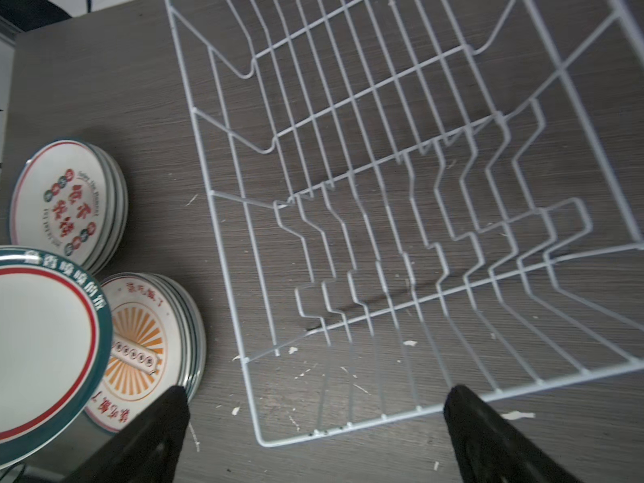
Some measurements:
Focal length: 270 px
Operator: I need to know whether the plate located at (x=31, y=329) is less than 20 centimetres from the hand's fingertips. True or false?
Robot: False.
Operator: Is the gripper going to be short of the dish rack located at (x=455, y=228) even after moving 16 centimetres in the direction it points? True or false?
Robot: True.
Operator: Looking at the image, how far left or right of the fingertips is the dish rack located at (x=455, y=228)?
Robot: Right: 14 centimetres.
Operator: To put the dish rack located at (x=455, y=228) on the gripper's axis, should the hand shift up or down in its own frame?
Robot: Down.
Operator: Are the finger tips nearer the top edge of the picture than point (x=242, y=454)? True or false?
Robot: True.
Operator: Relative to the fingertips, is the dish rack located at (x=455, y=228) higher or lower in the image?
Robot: Higher.
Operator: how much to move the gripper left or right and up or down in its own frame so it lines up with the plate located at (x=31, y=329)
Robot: Left: 28 centimetres, then down: 10 centimetres.
